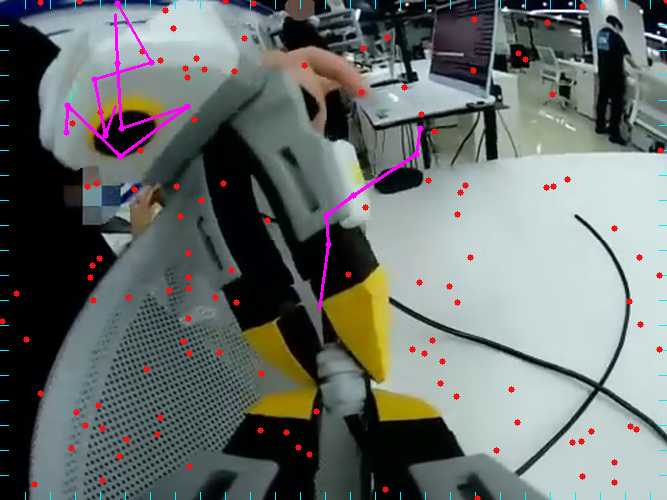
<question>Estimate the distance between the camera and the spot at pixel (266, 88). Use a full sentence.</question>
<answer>The range from the camera to the spot at pixel (266, 88) is 9.4cm.</answer>
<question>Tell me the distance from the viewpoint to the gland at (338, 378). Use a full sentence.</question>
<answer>In camera coordinates, the gland at (338, 378) has a depth of 10.8cm.</answer>
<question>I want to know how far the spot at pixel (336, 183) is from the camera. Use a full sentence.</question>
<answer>The camera is separated from the spot at pixel (336, 183) by 9.5cm.</answer>
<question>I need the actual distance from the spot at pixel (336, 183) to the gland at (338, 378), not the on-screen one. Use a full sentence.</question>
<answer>The estimated distance from the gland at (338, 378) to the spot at pixel (336, 183) is 7.6cm.</answer>
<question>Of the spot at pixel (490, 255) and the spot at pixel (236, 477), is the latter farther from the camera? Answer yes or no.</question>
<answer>no</answer>
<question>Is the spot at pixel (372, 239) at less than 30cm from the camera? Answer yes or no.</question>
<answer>no</answer>
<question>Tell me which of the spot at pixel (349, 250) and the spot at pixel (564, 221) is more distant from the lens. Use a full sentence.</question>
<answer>Between the spot at pixel (349, 250) and the spot at pixel (564, 221), the object deeper in the scene is the spot at pixel (564, 221).</answer>
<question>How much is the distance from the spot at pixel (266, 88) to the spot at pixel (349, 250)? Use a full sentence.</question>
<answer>The segment joining the spot at pixel (266, 88) and the spot at pixel (349, 250) has a length of 6.9cm.</answer>
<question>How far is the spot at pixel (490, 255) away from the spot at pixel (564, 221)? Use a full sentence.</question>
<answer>Taking depth into account, the spot at pixel (490, 255) and the spot at pixel (564, 221) are 17.2cm apart.</answer>
